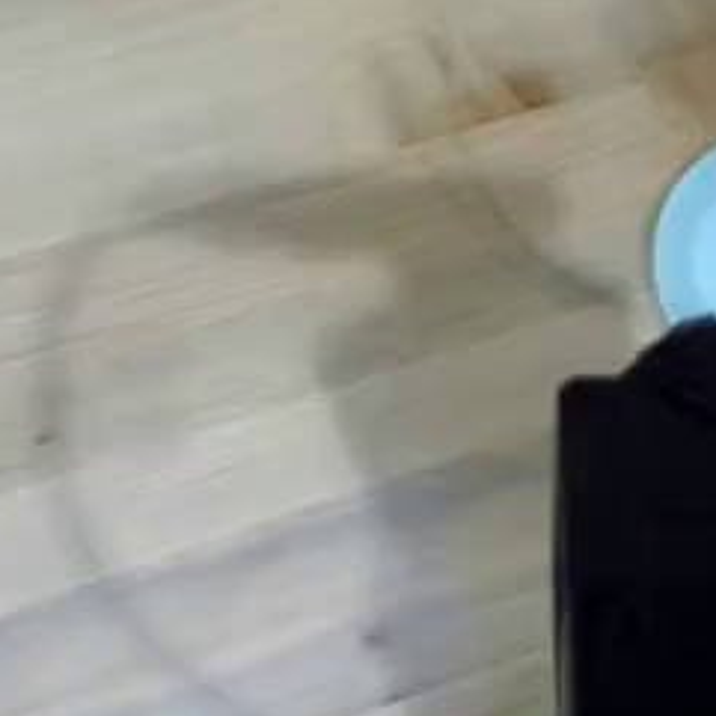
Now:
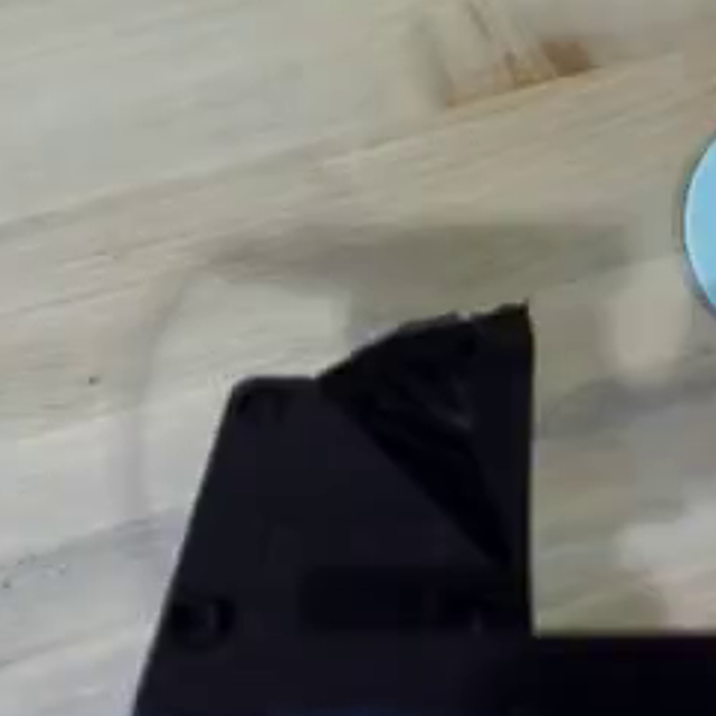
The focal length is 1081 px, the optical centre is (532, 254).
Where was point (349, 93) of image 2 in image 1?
[303, 132]
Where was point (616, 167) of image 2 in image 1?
[582, 204]
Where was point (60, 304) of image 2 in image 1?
[2, 361]
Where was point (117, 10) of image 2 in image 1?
[53, 47]
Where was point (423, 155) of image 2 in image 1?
[383, 195]
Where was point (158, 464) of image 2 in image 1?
[112, 525]
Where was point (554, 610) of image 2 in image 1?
[525, 656]
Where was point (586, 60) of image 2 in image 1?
[549, 94]
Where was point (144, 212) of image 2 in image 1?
[88, 261]
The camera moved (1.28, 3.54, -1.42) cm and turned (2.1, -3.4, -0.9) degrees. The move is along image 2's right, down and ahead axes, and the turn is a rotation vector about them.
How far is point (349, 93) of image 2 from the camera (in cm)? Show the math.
In image 1: (303, 132)
Lens distortion: small
Corrected for the turn = (303, 132) rotated by (-2.1, 3.4, 0.9) degrees = (372, 170)
Disparity in y = 170 − 93 = 77 px
Pixels from centre = 170 − 254 = -84 px
Depth = (focal length × move down − pixels from centre × move ahead) / disparity = (1081 × 3.54 − (-84) × (-1.42)) / 77 = (3826.74 − 119.28) / 77 = 3707.46 / 77 = 48.1 cm
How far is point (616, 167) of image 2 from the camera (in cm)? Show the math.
In image 1: (582, 204)
Lens distortion: small
Corrected for the turn = (582, 204) rotated by (-2.1, 3.4, 0.9) degrees = (647, 245)
Disparity in y = 245 − 167 = 78 px
Pixels from centre = 245 − 254 = -9 px
Depth = (focal length × move down − pixels from centre × move ahead) / disparity = (1081 × 3.54 − (-9) × (-1.42)) / 78 = (3826.74 − 12.78) / 78 = 3813.96 / 78 = 48.9 cm
